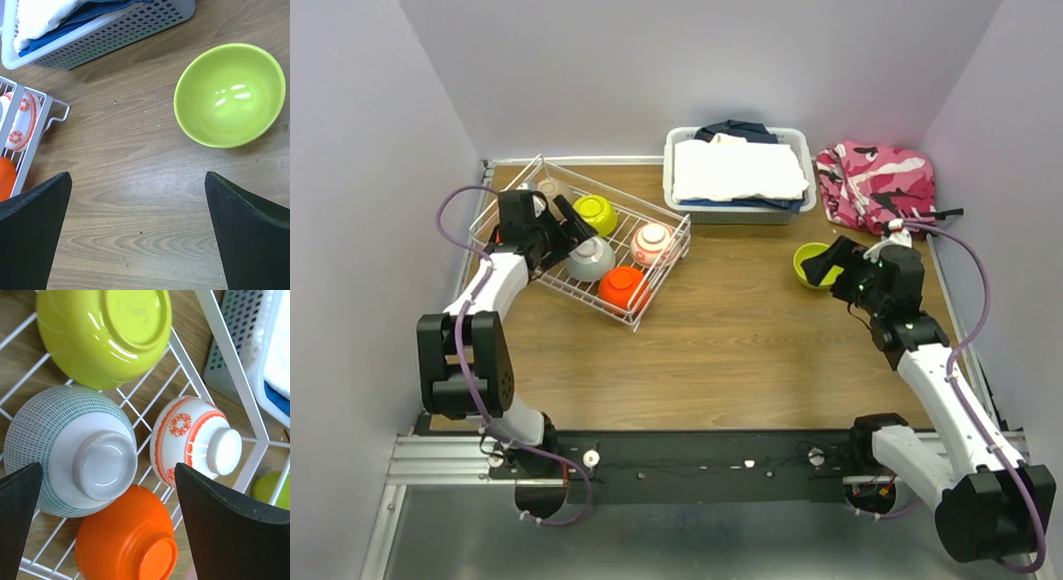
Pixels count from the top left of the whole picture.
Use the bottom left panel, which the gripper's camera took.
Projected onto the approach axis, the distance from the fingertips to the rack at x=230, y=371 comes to 13 cm.
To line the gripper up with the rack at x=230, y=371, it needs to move 12 cm to the right.
